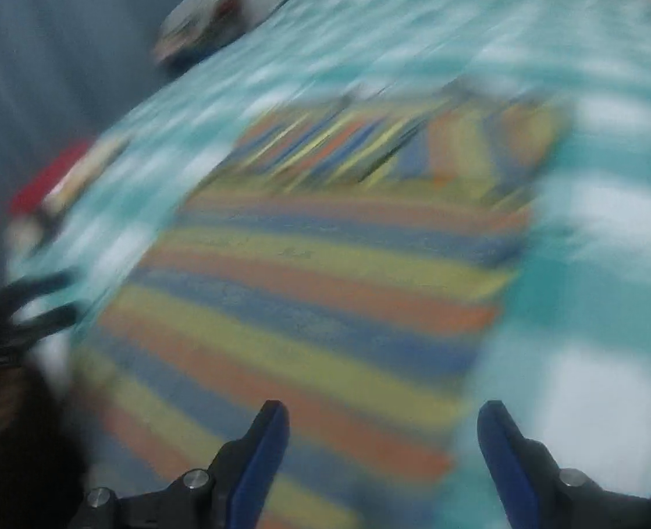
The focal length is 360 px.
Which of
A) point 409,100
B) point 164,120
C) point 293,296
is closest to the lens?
point 293,296

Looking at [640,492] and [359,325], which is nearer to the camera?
[640,492]

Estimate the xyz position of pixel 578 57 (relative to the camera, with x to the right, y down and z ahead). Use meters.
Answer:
(0.384, -0.362, 0.403)

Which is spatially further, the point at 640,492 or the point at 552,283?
the point at 552,283

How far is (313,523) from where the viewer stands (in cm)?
15.0

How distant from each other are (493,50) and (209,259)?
0.539m

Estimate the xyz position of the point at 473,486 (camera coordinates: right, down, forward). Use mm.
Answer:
(69, 106, 137)

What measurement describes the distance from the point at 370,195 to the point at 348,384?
167 mm

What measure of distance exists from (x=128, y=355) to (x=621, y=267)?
1.305ft

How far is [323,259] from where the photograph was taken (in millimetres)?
267

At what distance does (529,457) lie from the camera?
68 millimetres

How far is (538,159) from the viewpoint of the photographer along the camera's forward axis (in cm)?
26.7

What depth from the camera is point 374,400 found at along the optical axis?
0.600 feet

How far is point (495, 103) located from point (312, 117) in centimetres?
24.1

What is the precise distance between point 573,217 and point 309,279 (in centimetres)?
20.3

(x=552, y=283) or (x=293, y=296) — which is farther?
(x=293, y=296)

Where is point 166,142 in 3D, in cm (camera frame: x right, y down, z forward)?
(-34.6, -26.6, 68.5)

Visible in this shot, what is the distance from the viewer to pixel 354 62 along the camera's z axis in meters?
0.604

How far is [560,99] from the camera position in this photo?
324 mm

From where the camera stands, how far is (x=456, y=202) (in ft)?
0.851

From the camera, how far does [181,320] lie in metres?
0.284

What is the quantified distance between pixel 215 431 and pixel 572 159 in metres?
0.360

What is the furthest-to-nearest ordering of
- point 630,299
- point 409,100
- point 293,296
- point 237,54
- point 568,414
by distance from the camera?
point 237,54
point 409,100
point 293,296
point 630,299
point 568,414
